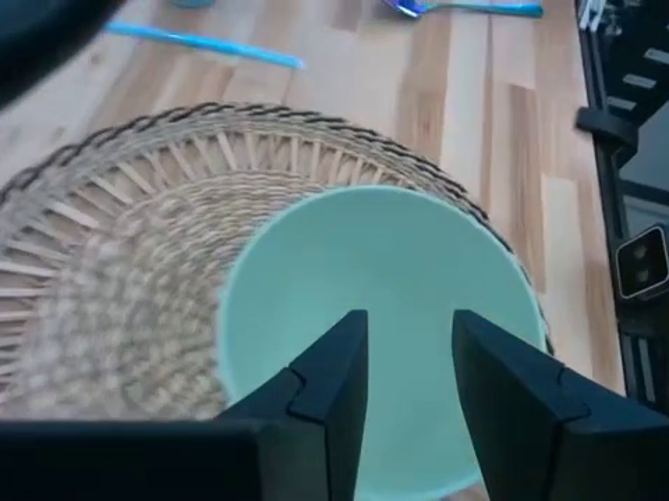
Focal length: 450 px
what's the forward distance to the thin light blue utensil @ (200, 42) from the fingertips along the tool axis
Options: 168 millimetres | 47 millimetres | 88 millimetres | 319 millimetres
319 millimetres
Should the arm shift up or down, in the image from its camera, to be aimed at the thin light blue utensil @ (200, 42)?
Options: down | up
up
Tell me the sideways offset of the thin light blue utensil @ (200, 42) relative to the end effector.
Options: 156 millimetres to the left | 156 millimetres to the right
156 millimetres to the left
